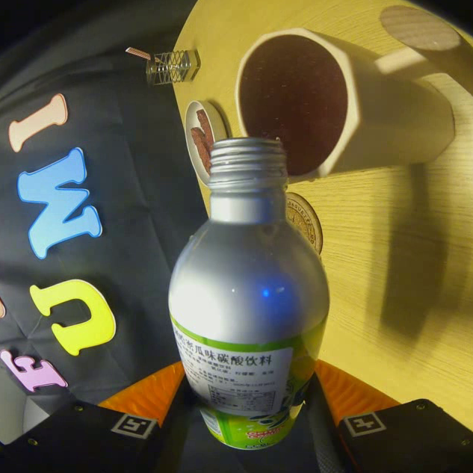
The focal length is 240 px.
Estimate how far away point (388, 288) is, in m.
0.193
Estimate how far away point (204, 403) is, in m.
0.102
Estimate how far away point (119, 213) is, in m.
0.627
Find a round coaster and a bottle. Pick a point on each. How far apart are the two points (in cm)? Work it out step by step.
Round coaster: pixel (301, 214), depth: about 25.9 cm
Bottle: pixel (248, 297), depth: about 7.3 cm
Difference across the image: about 9.2 cm
Depth difference = 25.9 - 7.3 = 18.6 cm
Distance = sqrt(difference across the image^2 + depth difference^2) = sqrt(9.2^2 + 18.6^2) = 20.8 cm
